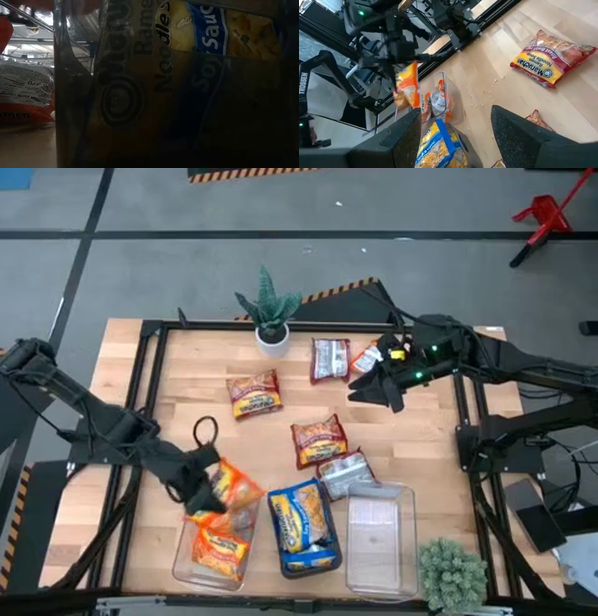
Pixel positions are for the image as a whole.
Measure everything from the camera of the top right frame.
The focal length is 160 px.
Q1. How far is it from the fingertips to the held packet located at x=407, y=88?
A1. 11.4 in

